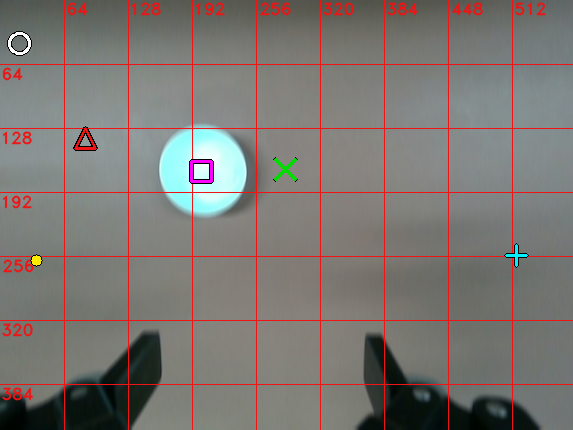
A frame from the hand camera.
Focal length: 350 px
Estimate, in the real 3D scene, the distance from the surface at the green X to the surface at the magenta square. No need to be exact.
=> 12 centimetres.
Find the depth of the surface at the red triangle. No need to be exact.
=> 51 centimetres.
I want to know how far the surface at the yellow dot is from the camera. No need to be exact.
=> 54 centimetres.
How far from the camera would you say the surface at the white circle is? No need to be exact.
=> 50 centimetres.
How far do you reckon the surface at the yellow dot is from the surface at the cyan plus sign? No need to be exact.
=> 74 centimetres.
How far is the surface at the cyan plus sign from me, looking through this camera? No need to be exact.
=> 52 centimetres.
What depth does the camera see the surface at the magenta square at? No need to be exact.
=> 51 centimetres.
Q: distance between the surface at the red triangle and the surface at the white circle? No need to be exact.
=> 16 centimetres.
